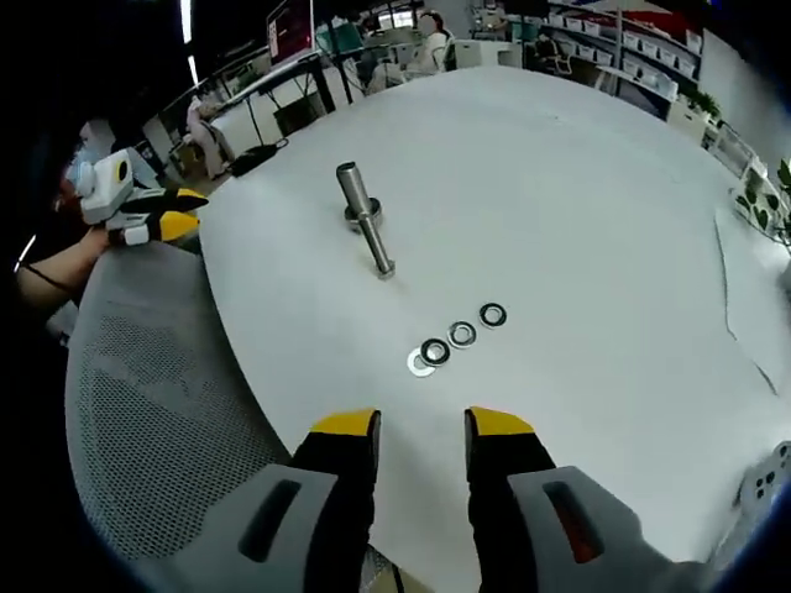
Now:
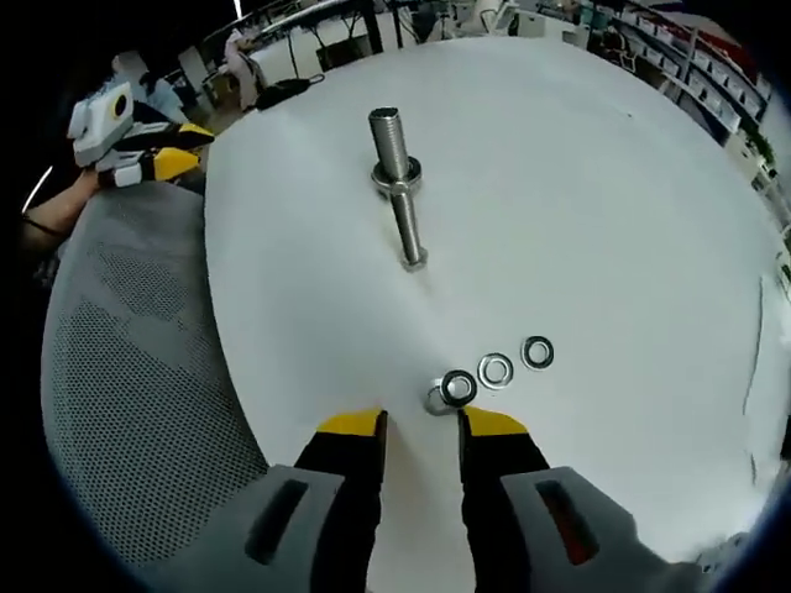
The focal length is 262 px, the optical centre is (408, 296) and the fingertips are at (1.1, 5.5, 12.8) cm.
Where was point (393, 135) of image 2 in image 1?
[355, 182]
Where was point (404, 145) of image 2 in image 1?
[363, 188]
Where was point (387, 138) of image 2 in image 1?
[351, 186]
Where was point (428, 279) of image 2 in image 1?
[398, 281]
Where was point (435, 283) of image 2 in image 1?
[403, 283]
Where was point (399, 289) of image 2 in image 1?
[377, 293]
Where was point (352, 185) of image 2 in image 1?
[327, 226]
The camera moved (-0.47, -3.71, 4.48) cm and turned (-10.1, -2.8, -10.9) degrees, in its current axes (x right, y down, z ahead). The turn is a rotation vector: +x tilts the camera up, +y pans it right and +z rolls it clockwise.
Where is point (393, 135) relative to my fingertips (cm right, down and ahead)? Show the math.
Same point in image 1: (355, 182)
Lens distortion: too large to triangulate
Depth ≈ 13.7 cm
Right of the camera ≈ -0.9 cm
Down from the camera ≈ -9.8 cm
From the fingertips = (right, down, depth) - fingertips = (-0.9, -9.8, 13.7) - (1.1, 5.5, 12.8) = (-2.0, -15.3, 0.9) cm
Between the fingers? no
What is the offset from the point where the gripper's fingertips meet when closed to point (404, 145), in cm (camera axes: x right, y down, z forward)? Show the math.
Same point in image 1: (363, 188)
Lens distortion: too large to triangulate
Depth ≈ 15.0 cm
Right of the camera ≈ -0.3 cm
Down from the camera ≈ -9.9 cm
From the fingertips = (right, down, depth) - fingertips = (-0.3, -9.9, 15.0) - (1.1, 5.5, 12.8) = (-1.4, -15.4, 2.2) cm
Between the fingers? no
